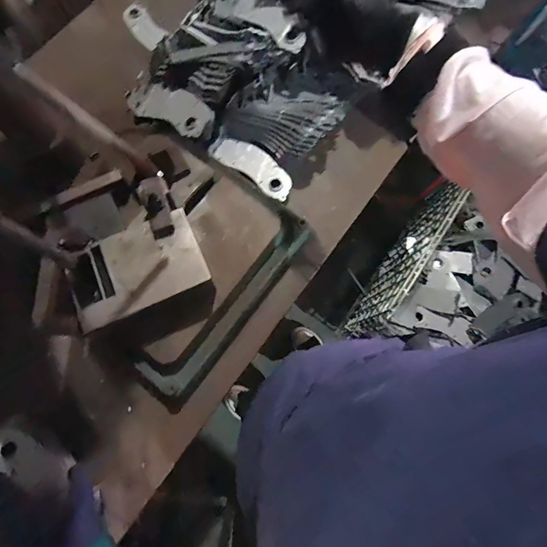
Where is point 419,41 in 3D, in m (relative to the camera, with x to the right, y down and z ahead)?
(0.140, -0.224, 0.333)

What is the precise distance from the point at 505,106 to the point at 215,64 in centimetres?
47.3

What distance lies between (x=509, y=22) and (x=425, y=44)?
5.244ft

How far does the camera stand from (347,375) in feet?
1.254

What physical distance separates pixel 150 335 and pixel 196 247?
19.7 cm

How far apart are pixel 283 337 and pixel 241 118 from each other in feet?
1.378

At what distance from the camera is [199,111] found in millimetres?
597

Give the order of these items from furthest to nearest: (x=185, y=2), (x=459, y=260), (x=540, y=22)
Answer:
(x=540, y=22) > (x=459, y=260) > (x=185, y=2)

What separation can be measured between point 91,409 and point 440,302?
84.6cm

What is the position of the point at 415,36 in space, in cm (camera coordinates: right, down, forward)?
(13.8, -23.2, 33.8)

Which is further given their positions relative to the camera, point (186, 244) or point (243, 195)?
point (243, 195)

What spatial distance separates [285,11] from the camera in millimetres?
650

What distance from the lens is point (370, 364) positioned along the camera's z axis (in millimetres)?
390

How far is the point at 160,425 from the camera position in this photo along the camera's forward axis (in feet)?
1.924

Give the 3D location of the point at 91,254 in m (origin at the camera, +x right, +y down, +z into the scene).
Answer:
(-0.255, -0.027, 0.471)

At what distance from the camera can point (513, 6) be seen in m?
1.379

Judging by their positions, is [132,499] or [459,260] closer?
[132,499]

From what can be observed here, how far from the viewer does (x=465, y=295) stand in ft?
3.154

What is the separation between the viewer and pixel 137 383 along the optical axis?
58.4 cm

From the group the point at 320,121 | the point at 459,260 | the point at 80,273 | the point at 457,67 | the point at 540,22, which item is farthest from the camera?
the point at 540,22

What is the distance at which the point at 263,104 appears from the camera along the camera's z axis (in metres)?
0.642

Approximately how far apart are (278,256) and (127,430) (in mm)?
371

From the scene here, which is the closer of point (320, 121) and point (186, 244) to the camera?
point (186, 244)
